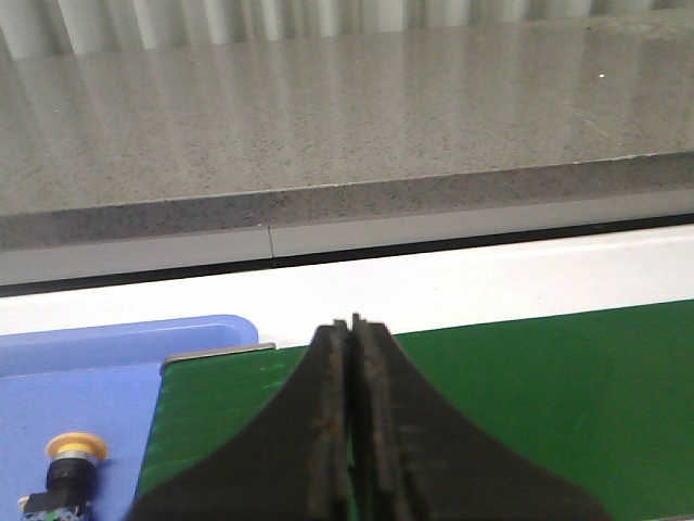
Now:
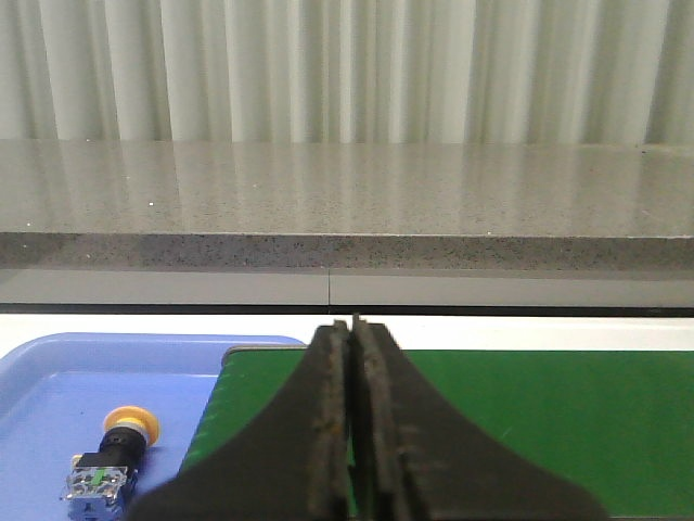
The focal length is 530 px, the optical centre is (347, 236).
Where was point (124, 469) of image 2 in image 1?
[74, 509]
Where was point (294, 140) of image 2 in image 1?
[214, 41]
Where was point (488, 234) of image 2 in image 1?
[431, 174]
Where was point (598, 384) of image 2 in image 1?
[540, 362]
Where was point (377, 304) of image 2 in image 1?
[321, 252]
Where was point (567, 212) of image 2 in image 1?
[511, 132]
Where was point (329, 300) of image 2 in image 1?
[272, 252]
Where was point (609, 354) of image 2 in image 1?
[552, 320]
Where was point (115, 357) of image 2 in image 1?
[49, 359]
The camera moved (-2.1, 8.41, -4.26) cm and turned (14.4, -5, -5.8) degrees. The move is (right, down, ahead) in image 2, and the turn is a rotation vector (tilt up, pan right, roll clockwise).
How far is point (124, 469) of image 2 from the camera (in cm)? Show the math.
Match in image 1: (74, 509)
Lens distortion: small
Corrected for the turn = (74, 509) rotated by (-14.4, 5, 5.8) degrees = (53, 654)
Disparity in y = 654 - 469 = 185 px
Pixels from centre = 654 - 236 = 418 px
Depth = (focal length * move down - pixels from centre * move ahead) / disparity = (530 * 8.41 - 418 * (-4.26)) / 185 = (4457.3 - (-1780.68)) / 185 = 6237.98 / 185 = 33.7 cm
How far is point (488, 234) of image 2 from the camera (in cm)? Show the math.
Match in image 1: (431, 174)
Lens distortion: small
Corrected for the turn = (431, 174) rotated by (-14.4, 5, 5.8) degrees = (479, 319)
Disparity in y = 319 - 234 = 85 px
Pixels from centre = 319 - 236 = 83 px
Depth = (focal length * move down - pixels from centre * move ahead) / disparity = (530 * 8.41 - 83 * (-4.26)) / 85 = (4457.3 - (-353.58)) / 85 = 4810.88 / 85 = 56.6 cm
